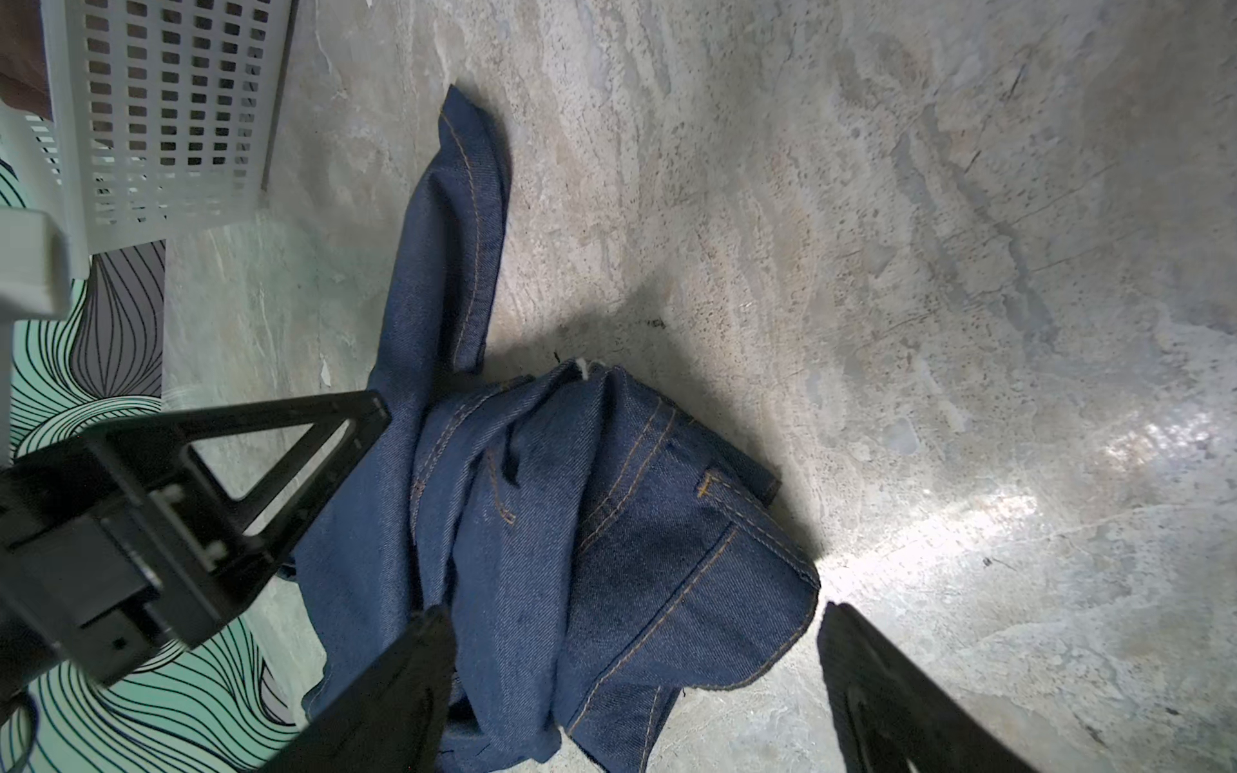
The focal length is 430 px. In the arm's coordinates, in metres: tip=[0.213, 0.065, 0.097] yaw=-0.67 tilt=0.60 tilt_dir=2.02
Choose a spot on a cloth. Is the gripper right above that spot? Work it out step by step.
Cloth: pixel (543, 503)
Where the gripper would land: (730, 500)
Gap right in the picture ≈ -0.065 m
Gap up in the picture ≈ -0.008 m
Picture right, in the arm's axes = (cos(yaw), sin(yaw)) = (cos(-0.67), sin(-0.67)) = (0.784, -0.621)
Picture up, in the arm's axes = (-sin(yaw), cos(yaw)) = (0.621, 0.784)
Move = gap right × picture right + gap up × picture up = -0.065 × (0.784, -0.621) + (-0.008) × (0.621, 0.784) = (-0.056, 0.034) m
Goal = tip + move = (0.213, 0.065) + (-0.056, 0.034) = (0.157, 0.099) m
Length of the move = √((-0.056)² + 0.034²) = 0.066 m
Lined up (within 0.02 m)? 0.066 ≥ 0.02, so no
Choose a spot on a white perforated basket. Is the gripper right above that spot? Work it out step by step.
White perforated basket: pixel (161, 71)
Where the gripper would land: (730, 500)
Gap right in the picture ≈ -0.311 m
Gap up in the picture ≈ 0.172 m
Picture right, in the arm's axes = (cos(yaw), sin(yaw)) = (cos(-0.67), sin(-0.67)) = (0.784, -0.621)
Picture up, in the arm's axes = (-sin(yaw), cos(yaw)) = (0.621, 0.784)
Move = gap right × picture right + gap up × picture up = -0.311 × (0.784, -0.621) + 0.172 × (0.621, 0.784) = (-0.137, 0.328) m
Goal = tip + move = (0.213, 0.065) + (-0.137, 0.328) = (0.076, 0.393) m
Length of the move = √((-0.137)² + 0.328²) = 0.355 m
Lined up (within 0.02 m)? 0.355 ≥ 0.02, so no
